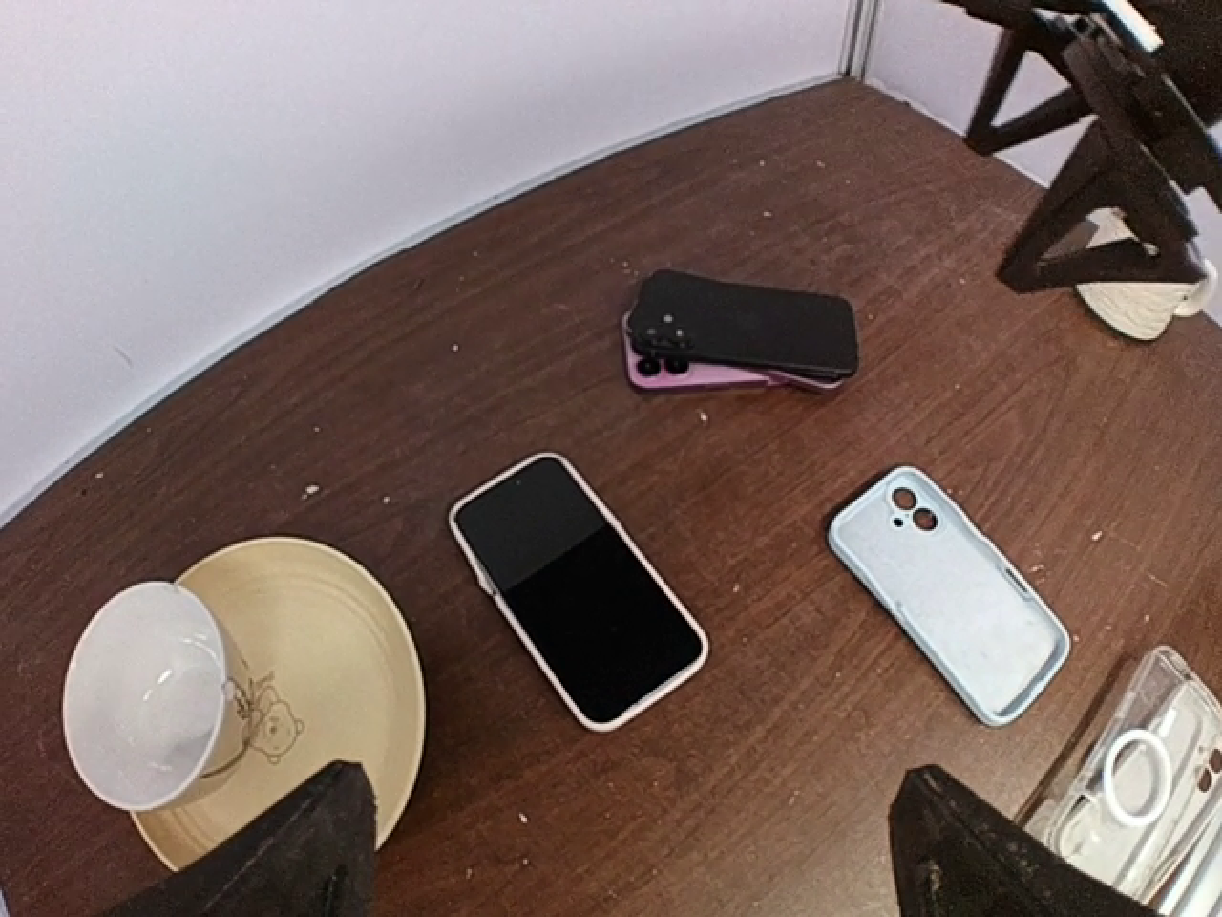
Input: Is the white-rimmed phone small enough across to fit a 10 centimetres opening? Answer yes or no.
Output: Yes
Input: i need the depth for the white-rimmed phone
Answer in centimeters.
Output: 32.6 centimetres
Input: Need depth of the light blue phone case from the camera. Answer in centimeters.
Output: 32.6 centimetres
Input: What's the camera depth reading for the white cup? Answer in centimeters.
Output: 27.3 centimetres
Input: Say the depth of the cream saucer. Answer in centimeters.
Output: 31.1 centimetres
